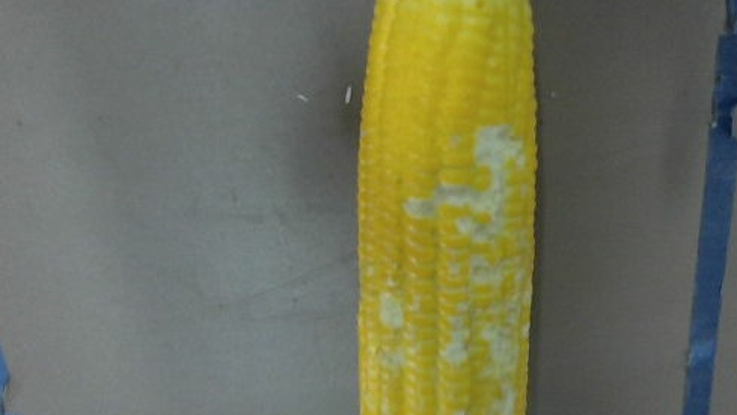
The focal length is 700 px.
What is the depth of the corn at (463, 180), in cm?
17.6
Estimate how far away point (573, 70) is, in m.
0.20
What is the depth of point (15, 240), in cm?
21.5
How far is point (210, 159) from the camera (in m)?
0.21
